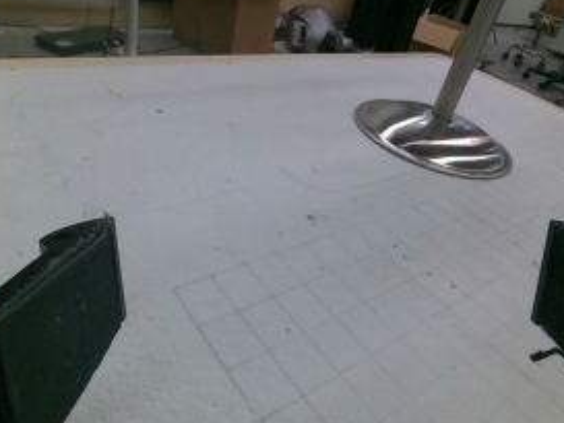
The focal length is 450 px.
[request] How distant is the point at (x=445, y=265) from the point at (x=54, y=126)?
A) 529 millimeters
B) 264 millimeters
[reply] B
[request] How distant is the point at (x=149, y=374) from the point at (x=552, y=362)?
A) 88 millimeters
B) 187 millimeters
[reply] B
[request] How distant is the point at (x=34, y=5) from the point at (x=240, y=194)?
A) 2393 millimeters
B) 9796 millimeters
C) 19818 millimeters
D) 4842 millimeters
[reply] A
